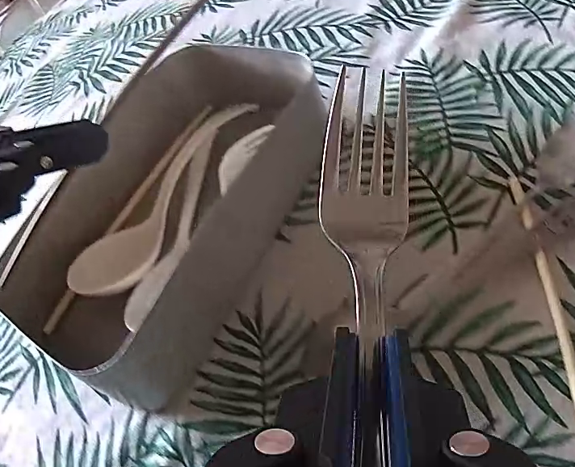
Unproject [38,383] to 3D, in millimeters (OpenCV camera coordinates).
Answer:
(-152, 88, 262)

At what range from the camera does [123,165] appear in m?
0.310

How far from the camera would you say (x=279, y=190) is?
262mm

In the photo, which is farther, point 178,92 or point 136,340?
point 178,92

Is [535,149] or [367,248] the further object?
[535,149]

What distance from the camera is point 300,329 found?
23.5cm

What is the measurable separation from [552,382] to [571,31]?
0.267 metres

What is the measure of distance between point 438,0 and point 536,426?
337mm

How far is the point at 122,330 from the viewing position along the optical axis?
0.867ft

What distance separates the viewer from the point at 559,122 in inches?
10.22

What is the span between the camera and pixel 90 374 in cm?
19.0

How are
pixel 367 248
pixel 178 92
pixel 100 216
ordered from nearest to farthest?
pixel 367 248, pixel 100 216, pixel 178 92

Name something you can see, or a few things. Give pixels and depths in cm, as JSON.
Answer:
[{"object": "steel fork", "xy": [366, 195], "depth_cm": 14.9}]

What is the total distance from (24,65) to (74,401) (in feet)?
1.569

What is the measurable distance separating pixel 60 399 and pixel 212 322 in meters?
0.107

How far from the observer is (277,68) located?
0.295 meters

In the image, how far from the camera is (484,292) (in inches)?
8.54

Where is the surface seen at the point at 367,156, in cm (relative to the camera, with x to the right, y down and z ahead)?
(2.5, -2.5, 15.7)
